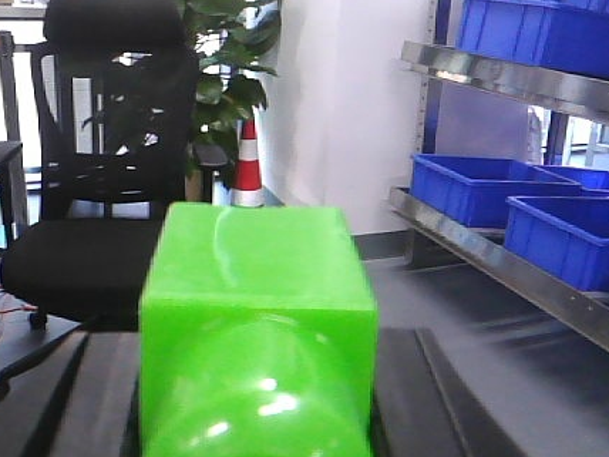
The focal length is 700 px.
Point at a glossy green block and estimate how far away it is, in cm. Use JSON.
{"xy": [258, 279], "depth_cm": 9.4}
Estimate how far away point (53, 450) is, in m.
0.09
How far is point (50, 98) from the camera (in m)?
2.08
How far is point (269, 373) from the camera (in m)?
0.08
